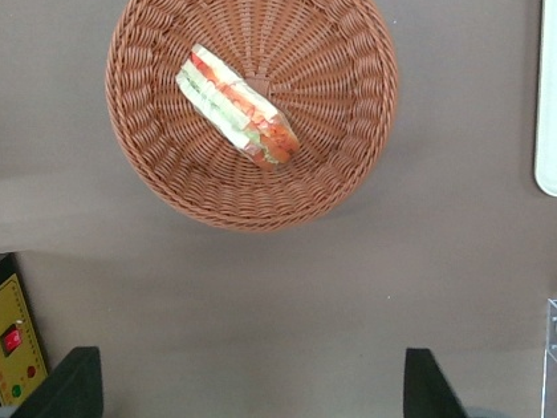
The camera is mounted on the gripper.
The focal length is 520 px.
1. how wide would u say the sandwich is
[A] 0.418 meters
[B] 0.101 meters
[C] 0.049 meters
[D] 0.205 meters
C
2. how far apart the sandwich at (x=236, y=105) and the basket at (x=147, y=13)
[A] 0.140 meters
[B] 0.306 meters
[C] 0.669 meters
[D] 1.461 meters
A
